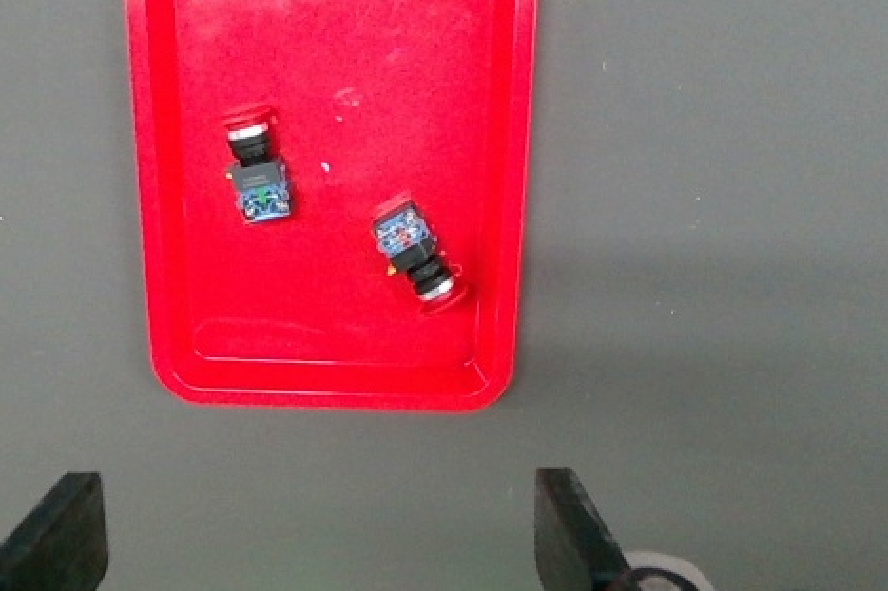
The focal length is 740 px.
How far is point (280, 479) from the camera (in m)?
0.592
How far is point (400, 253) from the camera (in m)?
0.506
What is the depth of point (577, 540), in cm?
12.0
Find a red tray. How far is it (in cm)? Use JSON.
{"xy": [383, 40], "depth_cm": 50.0}
